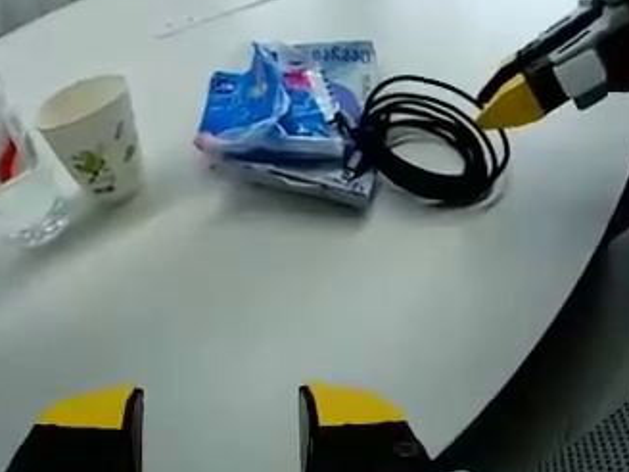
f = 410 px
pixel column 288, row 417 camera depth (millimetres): 178
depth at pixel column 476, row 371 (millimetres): 189
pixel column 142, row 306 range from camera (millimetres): 217
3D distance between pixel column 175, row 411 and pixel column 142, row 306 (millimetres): 69
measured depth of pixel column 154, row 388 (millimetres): 185
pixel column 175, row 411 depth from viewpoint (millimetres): 177
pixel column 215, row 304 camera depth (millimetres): 219
